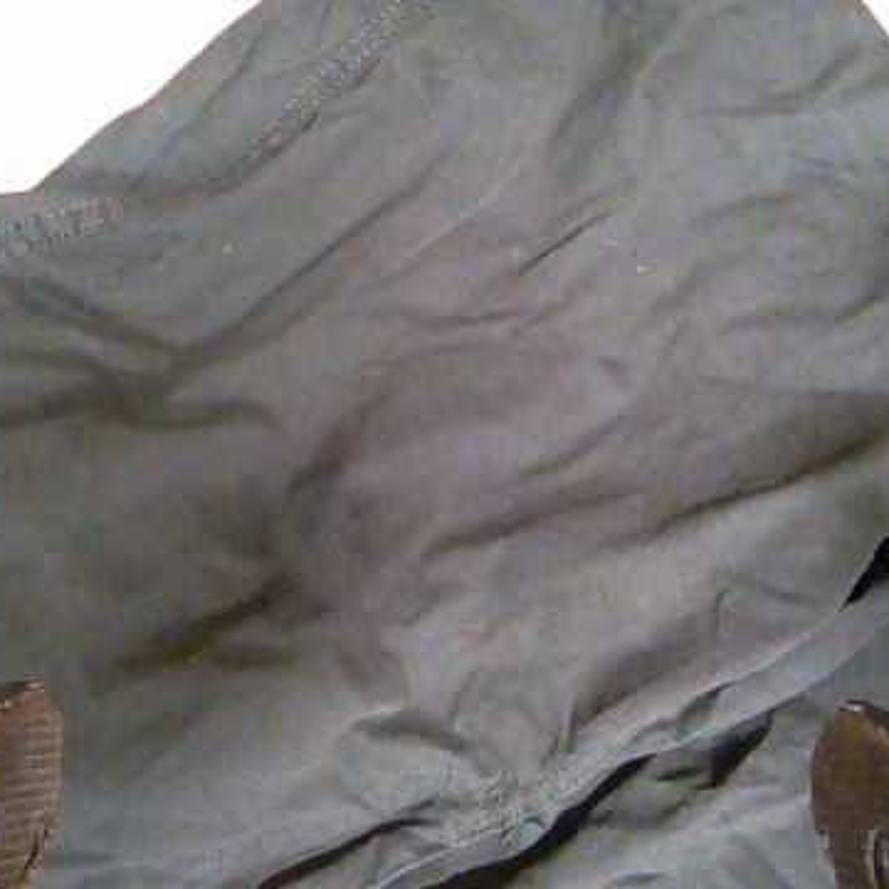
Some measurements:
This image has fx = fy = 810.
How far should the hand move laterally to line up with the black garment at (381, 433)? left: 21 mm
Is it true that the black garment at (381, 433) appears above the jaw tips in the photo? yes
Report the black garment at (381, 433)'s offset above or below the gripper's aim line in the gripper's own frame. down: 46 mm
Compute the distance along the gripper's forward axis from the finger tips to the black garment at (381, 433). about 181 mm
